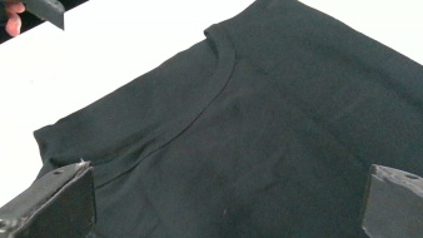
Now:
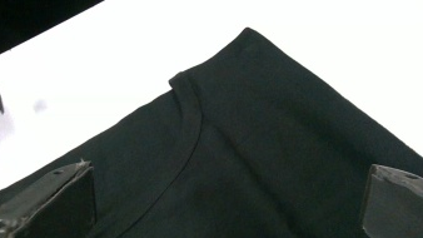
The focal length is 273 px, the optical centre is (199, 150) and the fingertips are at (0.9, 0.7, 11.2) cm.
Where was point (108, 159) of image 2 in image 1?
[154, 90]
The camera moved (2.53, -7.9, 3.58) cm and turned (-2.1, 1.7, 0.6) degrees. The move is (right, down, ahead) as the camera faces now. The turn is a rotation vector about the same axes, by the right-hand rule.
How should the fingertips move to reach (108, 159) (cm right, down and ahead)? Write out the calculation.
Match in image 1: (154, 90)
Lens distortion: small
Corrected for the turn = (154, 90) rotated by (2.1, -1.7, -0.6) degrees = (145, 80)
Parallax in y = 80 - 159 = -79 px
Pixels from centre = 80 - 150 = -70 px
Depth = (focal length * move down - pixels from centre * move ahead) / parallax = (273 * (-7.9) - (-70) * 3.58) / (-79) = (-2156.7 - (-250.6)) / (-79) = -1906.1 / (-79) = 24.1 cm
Right of the camera = (x - centre x) * depth / focal length = (108 - 199) * 24.1 / 273 = -8.0 cm
Down from the camera = (y - centre y) * depth / focal length = (159 - 150) * 24.1 / 273 = 0.8 cm
Offset = (right, down, depth) - fingertips = (-8.0, 0.8, 24.1) - (0.9, 0.7, 11.2) = (-8.9, 0.1, 12.9) cm
Would closing now pinch that exact spot? no
